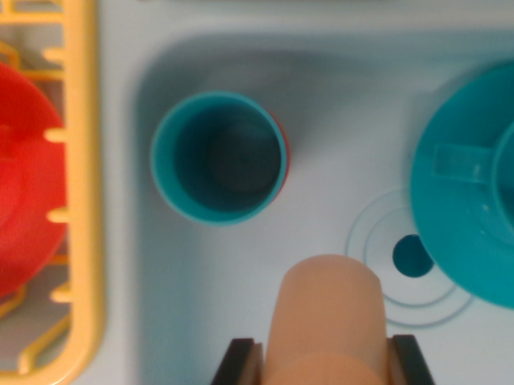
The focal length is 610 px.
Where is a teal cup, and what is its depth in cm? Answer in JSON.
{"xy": [219, 148], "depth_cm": 24.2}
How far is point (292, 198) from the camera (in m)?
0.256
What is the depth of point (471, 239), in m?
0.249
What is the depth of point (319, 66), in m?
0.249
